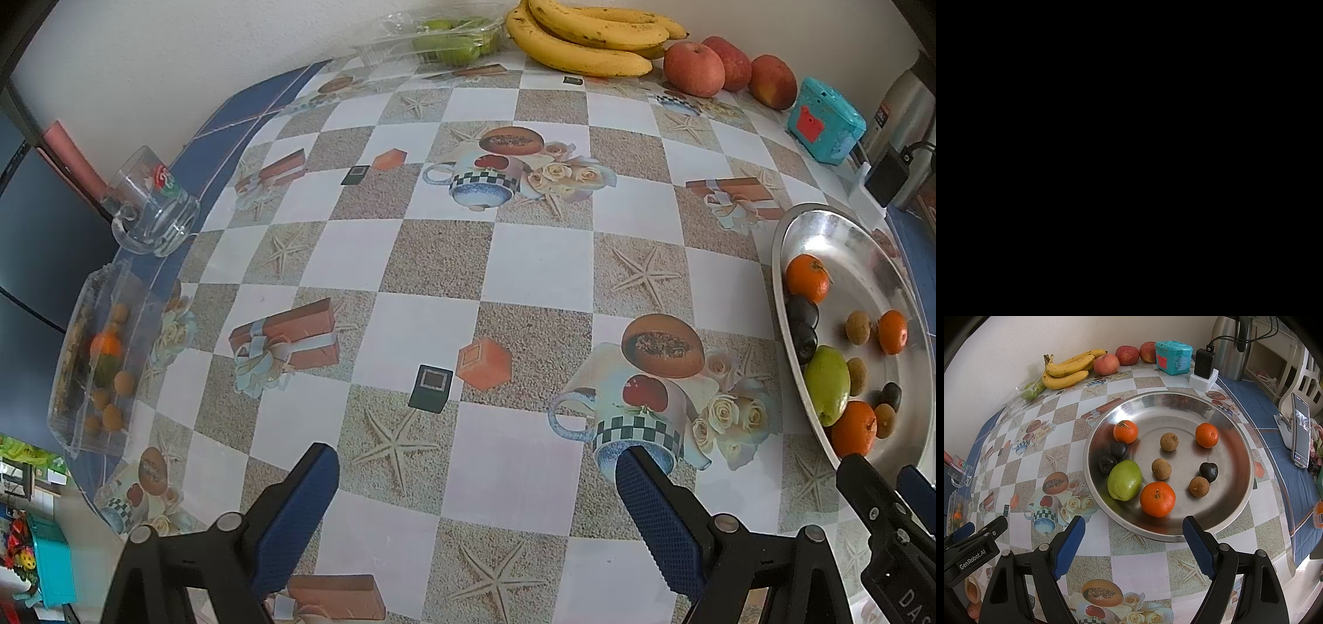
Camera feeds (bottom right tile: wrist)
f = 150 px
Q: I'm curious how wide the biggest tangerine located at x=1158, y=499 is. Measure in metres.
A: Roughly 0.039 m.
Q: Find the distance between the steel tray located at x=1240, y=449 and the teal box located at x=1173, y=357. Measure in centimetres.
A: approx 26.4 cm
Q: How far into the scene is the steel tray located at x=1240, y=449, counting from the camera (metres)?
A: I'd say 0.166 m.
